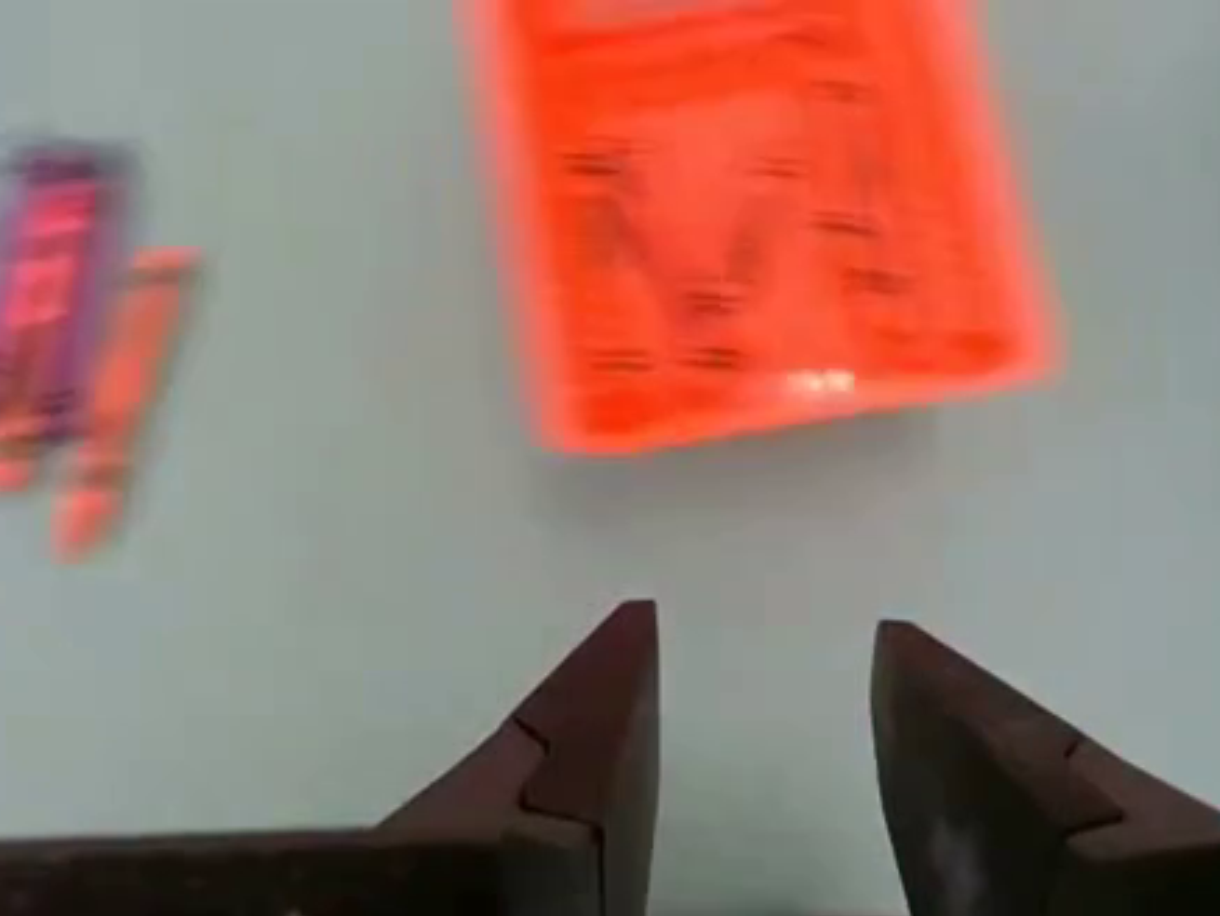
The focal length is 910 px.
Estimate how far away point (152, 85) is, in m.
0.272
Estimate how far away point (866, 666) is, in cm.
22.5
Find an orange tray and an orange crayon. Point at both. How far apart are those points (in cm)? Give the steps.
Orange tray: pixel (771, 247), depth ~ 24.7 cm
Orange crayon: pixel (152, 303), depth ~ 25.2 cm
Difference in the image plane ~ 17.4 cm
Depth difference = 25.2 - 24.7 = 0.5 cm
Straight-line distance = sqrt(difference in the image plane**2 + depth difference**2) = sqrt(17.4**2 + 0.5**2) = 17.4 cm
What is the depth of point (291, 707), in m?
0.232
